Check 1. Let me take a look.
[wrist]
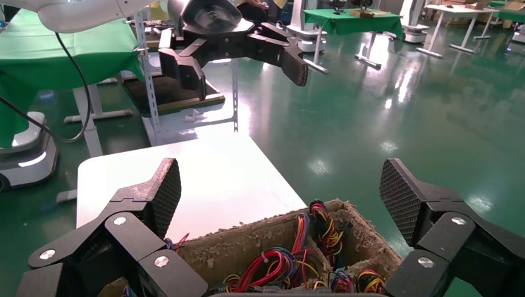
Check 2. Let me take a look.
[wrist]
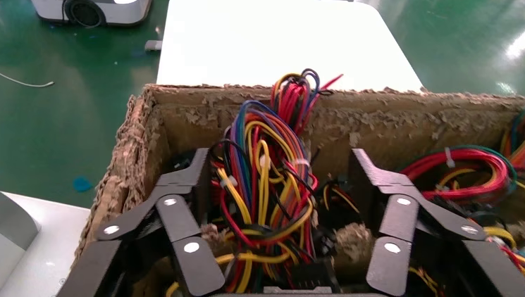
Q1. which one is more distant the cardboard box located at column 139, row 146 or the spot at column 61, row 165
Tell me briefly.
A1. Probably the spot at column 61, row 165.

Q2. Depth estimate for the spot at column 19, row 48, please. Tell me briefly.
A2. Approximately 169 cm.

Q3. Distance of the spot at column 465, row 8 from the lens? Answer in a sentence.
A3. Its depth is about 207 cm.

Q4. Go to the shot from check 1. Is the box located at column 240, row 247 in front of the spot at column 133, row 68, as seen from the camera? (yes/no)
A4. Yes

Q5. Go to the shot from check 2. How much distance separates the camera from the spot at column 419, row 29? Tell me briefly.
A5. Looks like 190 cm.

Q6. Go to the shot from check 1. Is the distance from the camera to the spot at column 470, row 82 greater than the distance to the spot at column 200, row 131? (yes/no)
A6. Yes

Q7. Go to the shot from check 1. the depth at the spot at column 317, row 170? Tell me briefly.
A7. About 196 cm.

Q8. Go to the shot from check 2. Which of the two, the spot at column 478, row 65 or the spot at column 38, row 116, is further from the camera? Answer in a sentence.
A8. The spot at column 478, row 65 sits farther back.

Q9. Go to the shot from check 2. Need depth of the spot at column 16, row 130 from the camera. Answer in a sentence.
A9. I'd estimate 135 cm.

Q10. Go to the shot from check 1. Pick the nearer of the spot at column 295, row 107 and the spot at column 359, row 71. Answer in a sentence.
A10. It looks like the spot at column 295, row 107 is nearer.

